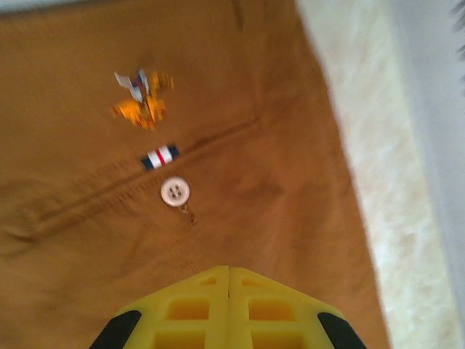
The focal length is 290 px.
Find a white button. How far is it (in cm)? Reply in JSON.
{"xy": [175, 192], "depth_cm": 18.3}
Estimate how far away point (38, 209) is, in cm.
15.0
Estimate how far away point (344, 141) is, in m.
0.248
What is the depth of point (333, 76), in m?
0.232
